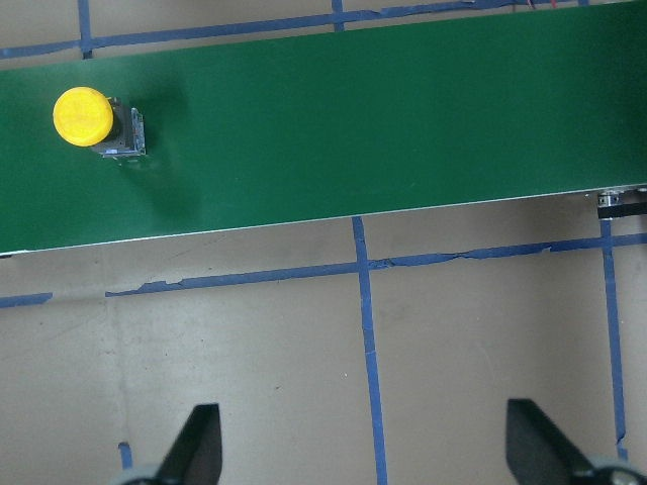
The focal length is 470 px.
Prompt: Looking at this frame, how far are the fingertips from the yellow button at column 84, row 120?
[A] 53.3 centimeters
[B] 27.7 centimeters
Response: [B] 27.7 centimeters

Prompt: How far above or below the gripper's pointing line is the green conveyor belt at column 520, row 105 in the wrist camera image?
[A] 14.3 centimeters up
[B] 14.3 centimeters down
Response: [A] 14.3 centimeters up

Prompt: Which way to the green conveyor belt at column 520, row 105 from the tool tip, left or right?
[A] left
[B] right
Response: [B] right

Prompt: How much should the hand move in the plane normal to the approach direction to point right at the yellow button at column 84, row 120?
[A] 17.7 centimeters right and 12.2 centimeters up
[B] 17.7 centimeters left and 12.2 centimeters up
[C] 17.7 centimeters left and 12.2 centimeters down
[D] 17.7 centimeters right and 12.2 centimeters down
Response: [B] 17.7 centimeters left and 12.2 centimeters up

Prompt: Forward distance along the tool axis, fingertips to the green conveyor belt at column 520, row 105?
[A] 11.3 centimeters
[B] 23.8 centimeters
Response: [B] 23.8 centimeters

